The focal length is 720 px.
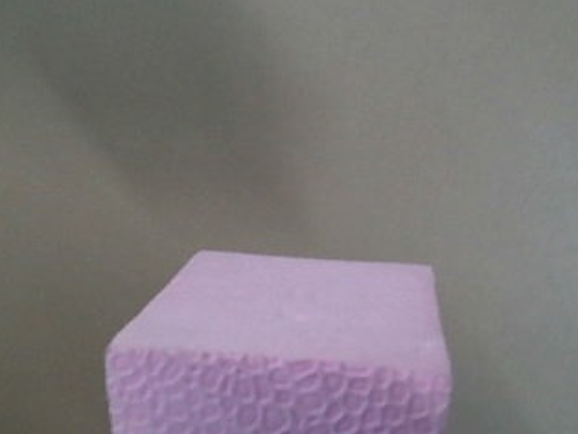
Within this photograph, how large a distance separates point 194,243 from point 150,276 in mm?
28

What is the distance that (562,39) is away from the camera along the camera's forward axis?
0.29 metres

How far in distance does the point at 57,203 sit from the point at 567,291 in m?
0.24

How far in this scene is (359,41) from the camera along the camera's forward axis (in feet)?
0.99

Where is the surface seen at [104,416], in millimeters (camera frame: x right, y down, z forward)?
(-92, 100, 361)

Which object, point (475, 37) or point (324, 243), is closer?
point (475, 37)

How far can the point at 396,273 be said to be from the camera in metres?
0.16

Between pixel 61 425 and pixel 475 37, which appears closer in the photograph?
pixel 475 37

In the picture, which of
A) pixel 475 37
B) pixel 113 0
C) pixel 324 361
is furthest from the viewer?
pixel 113 0

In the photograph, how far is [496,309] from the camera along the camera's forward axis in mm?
315

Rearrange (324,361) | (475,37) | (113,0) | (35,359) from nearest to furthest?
(324,361), (475,37), (113,0), (35,359)

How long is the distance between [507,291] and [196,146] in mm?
153

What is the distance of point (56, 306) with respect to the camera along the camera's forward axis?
0.35m

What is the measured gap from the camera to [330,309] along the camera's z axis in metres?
0.14

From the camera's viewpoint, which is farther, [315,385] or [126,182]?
[126,182]

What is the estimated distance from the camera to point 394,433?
11.7 centimetres

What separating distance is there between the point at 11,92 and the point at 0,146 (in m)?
0.03

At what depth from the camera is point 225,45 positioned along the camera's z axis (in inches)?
12.25

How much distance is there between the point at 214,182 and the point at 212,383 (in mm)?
212

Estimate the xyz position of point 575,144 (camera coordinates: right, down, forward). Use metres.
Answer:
(0.121, -0.031, 0.295)

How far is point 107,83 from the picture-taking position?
32.4 centimetres

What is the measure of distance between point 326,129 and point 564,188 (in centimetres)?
10.5

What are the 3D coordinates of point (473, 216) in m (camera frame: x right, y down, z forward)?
(0.081, 0.000, 0.308)
